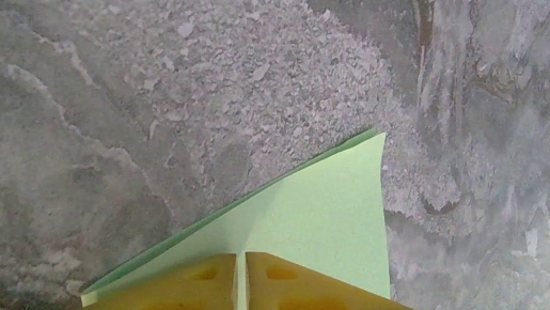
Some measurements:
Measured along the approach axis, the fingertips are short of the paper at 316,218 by 0.026 metres.
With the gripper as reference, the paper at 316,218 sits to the right.
